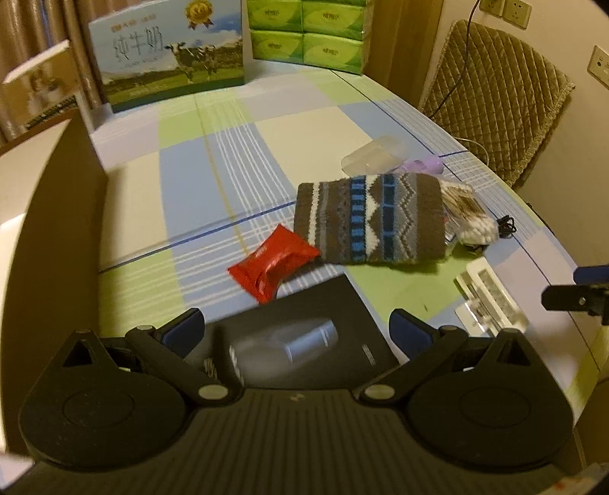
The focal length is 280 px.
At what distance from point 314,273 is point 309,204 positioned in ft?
0.218

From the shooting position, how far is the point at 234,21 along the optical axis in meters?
0.368

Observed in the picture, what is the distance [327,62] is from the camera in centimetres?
52.5

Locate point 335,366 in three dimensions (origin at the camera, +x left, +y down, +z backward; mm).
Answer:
(-23, 75, -158)

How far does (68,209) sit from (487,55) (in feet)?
3.183

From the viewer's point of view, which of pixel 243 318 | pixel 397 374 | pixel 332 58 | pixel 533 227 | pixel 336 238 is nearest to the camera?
pixel 397 374

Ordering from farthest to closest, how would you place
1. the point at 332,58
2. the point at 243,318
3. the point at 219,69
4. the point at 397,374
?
the point at 332,58 > the point at 219,69 > the point at 243,318 > the point at 397,374

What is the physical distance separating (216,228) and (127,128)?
0.298m

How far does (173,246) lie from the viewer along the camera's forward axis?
0.855 ft

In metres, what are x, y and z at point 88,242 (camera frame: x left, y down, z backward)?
(0.209, 0.002, -0.227)

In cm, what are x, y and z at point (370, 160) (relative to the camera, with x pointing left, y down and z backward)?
(-8.2, -9.2, -30.6)

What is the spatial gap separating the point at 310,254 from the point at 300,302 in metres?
0.059

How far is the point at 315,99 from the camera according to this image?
446mm

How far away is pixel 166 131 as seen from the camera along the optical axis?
382 millimetres

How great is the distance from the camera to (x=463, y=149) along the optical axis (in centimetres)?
38.8

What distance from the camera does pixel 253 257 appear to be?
0.229 meters

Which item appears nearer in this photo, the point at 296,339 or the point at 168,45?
the point at 296,339

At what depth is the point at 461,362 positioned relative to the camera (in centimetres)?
7.8

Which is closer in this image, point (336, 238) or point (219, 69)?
point (336, 238)

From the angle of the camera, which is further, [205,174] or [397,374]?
[205,174]

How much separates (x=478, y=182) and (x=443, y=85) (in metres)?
0.599

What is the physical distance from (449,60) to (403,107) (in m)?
0.470

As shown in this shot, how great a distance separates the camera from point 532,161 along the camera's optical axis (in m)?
0.592
